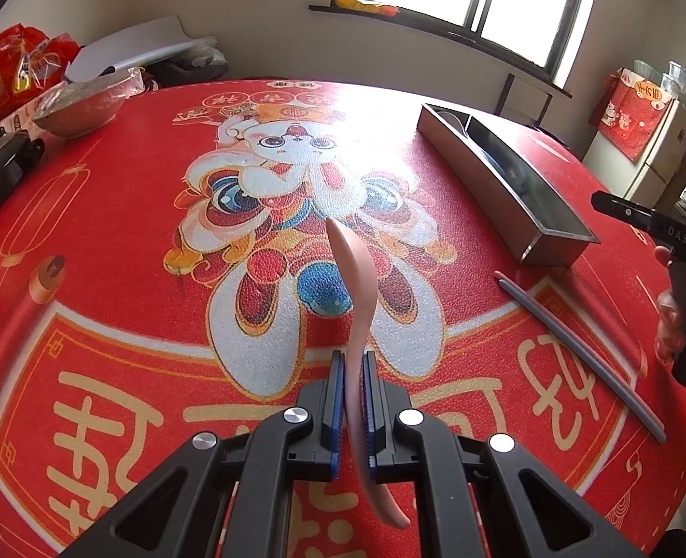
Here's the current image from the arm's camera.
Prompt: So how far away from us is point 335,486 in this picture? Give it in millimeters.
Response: Around 100 millimeters

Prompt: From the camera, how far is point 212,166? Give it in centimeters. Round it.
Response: Around 24 centimeters

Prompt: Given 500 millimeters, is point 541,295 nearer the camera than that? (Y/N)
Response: Y

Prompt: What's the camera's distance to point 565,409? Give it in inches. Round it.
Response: Around 5 inches

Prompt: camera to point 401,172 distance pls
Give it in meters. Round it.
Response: Around 0.27 meters

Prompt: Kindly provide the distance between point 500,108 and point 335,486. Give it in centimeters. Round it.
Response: Around 174 centimeters

